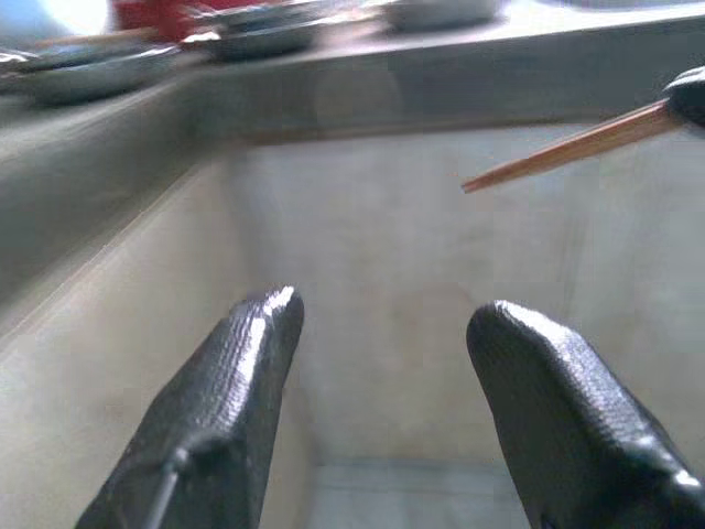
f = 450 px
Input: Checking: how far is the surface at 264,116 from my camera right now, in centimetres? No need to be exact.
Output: About 50 cm from the camera.
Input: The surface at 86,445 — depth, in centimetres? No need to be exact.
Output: That's 32 cm.
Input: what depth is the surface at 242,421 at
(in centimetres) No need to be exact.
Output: The depth is 6 cm.
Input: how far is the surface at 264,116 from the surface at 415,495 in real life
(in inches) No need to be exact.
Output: Around 29 in, point to point.
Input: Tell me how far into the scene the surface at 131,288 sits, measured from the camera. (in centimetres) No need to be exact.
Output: I'd say 37 cm.
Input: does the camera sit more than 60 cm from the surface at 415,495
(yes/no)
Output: yes
